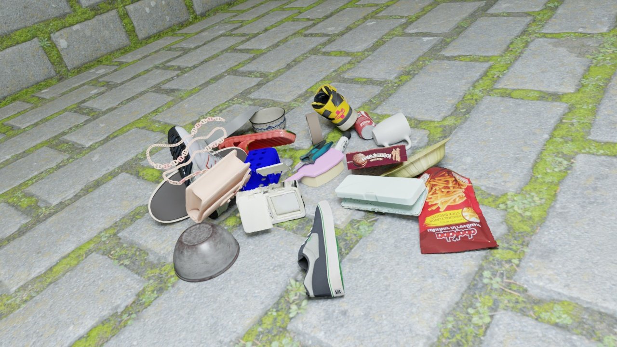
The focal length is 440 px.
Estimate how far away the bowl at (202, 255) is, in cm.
94.0
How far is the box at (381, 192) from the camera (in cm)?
94.4
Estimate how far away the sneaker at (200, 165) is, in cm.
108.5
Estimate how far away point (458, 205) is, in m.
0.861
